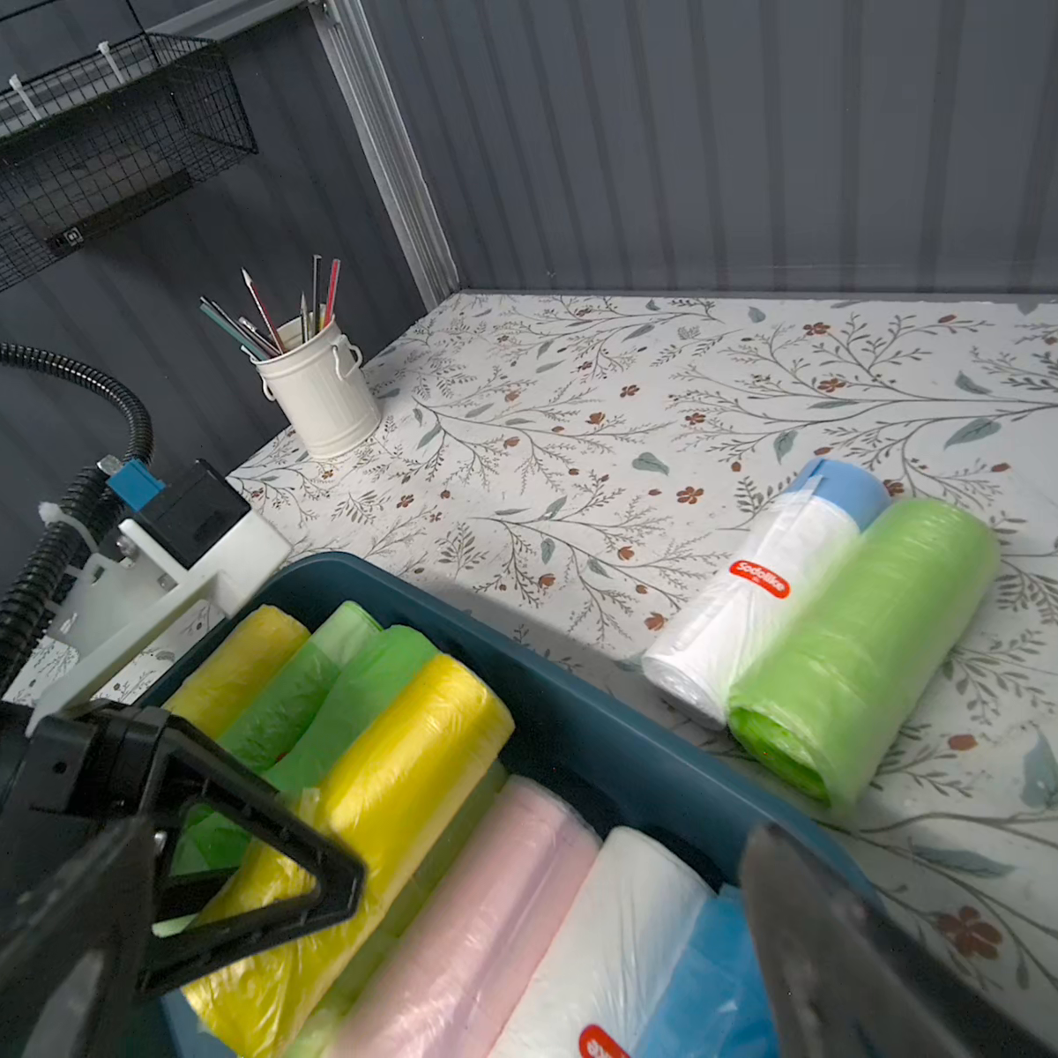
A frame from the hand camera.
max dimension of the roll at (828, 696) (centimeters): 13.6
